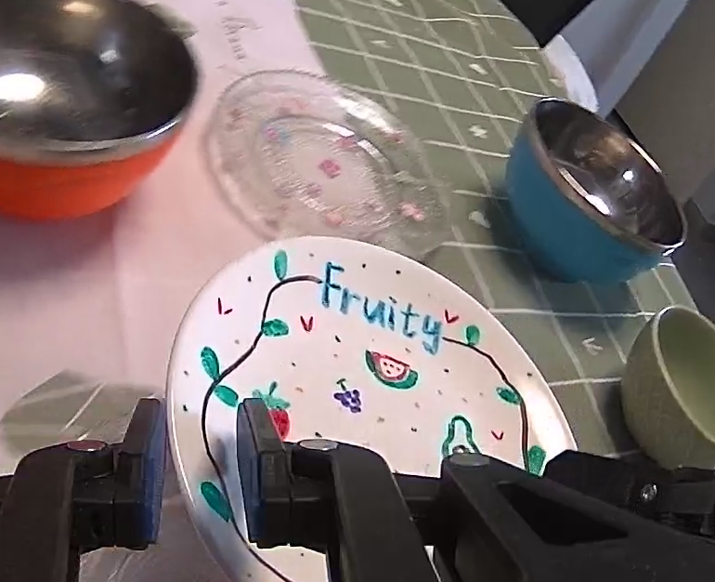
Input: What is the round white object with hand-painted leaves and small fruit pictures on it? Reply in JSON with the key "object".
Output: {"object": "plate"}
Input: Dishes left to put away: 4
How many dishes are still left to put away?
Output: There are 4 dishes left to put away.
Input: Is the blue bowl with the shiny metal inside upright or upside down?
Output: The blue bowl is upright.
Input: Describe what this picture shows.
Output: Black gripper fingers are in front of a painted white plate on a cloth-covered table, with a clear patterned dish and several bowls around it.
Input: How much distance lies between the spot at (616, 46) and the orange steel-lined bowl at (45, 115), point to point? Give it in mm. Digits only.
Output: 1570
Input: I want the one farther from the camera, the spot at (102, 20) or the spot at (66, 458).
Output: spot at (102, 20)
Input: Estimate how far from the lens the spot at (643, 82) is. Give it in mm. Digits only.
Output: 2745
